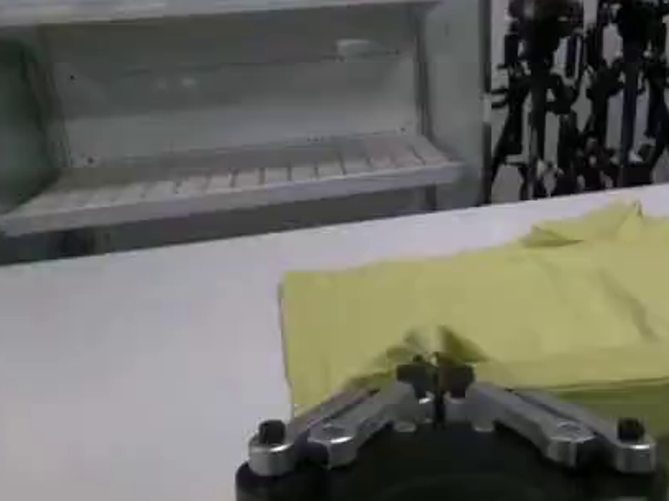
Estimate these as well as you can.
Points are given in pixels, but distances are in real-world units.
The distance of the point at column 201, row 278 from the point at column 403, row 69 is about 101.6 centimetres.
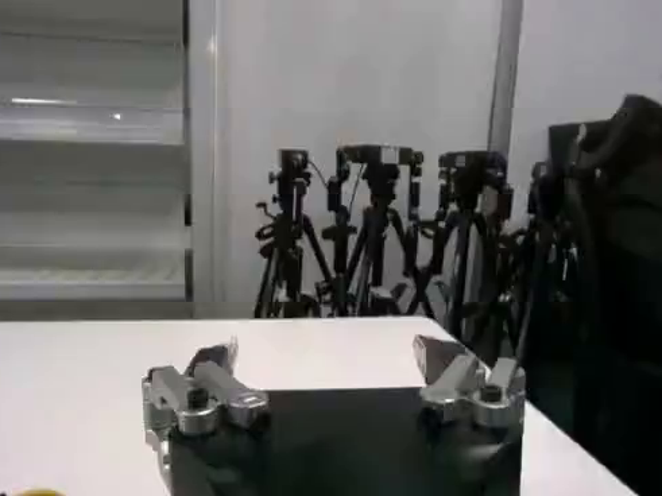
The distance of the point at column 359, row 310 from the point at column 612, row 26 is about 154.9 centimetres.
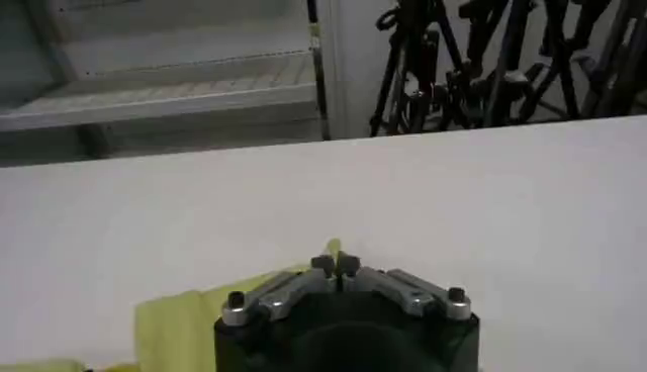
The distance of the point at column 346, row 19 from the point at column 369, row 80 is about 22.2 centimetres.
